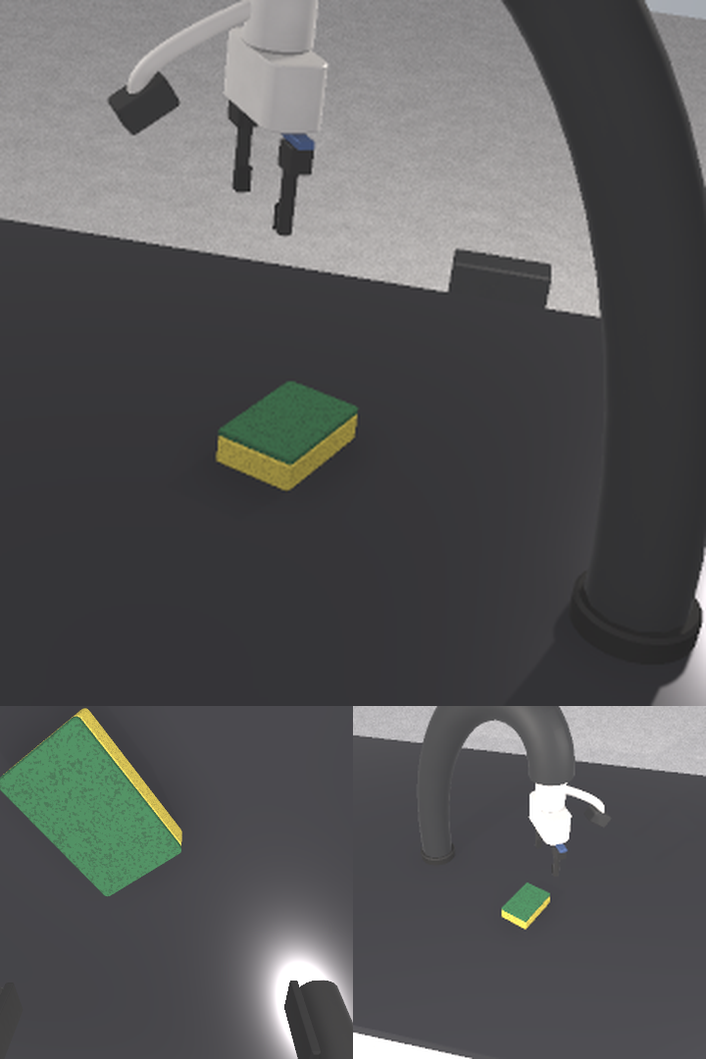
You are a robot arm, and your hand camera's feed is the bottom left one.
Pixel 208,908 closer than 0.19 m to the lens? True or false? false
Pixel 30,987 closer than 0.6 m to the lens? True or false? true
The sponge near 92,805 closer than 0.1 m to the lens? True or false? false
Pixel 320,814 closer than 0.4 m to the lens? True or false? true
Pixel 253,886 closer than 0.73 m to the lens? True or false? true
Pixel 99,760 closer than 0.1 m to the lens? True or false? false
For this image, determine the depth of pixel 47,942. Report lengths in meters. 0.352
